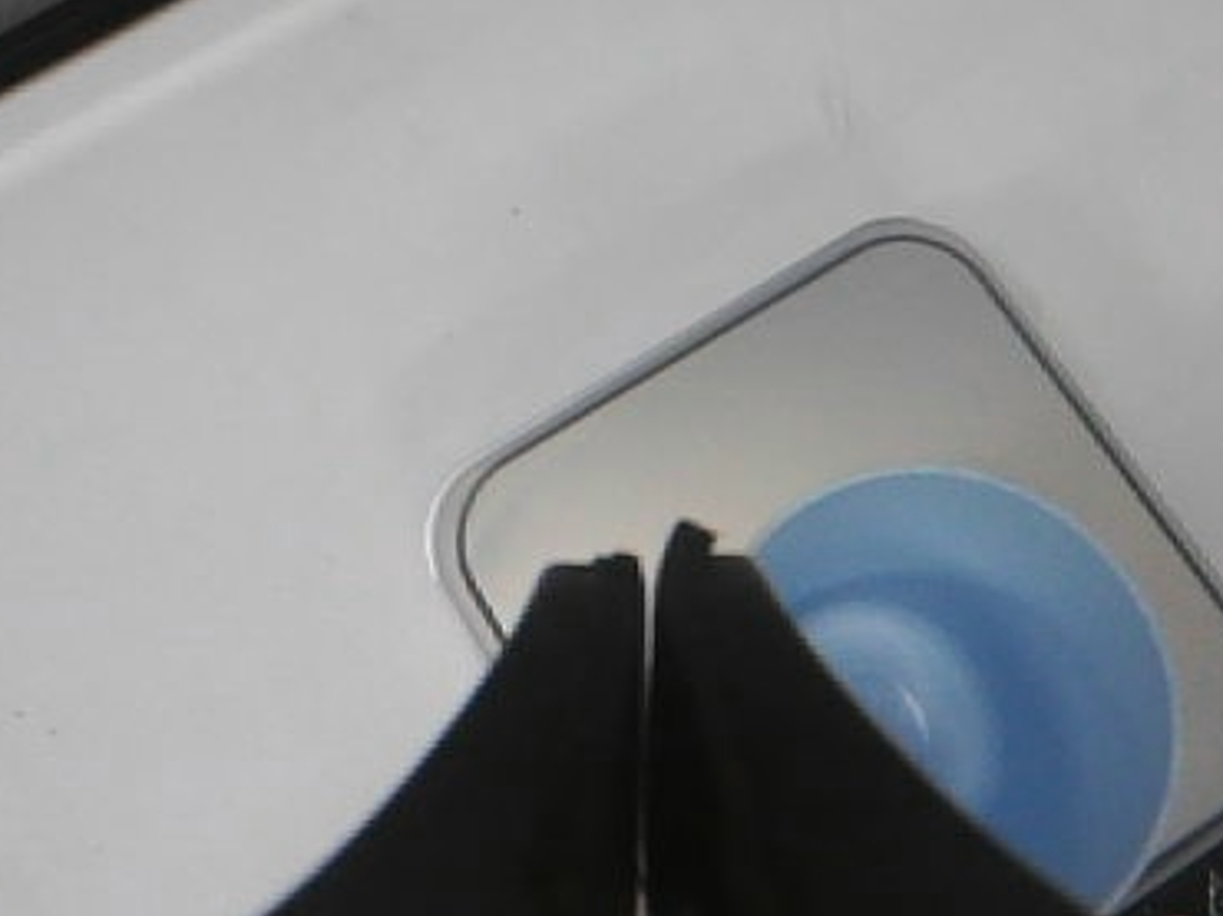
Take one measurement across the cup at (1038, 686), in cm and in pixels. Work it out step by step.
Actual span ≈ 7.6 cm
Endpoints: (838, 487), (1161, 809)
Apparent span = √((1161 − 838)² + (809 − 487)²) = 456 px
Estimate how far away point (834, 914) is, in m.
0.072
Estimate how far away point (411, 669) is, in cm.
36.8
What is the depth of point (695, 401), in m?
0.352
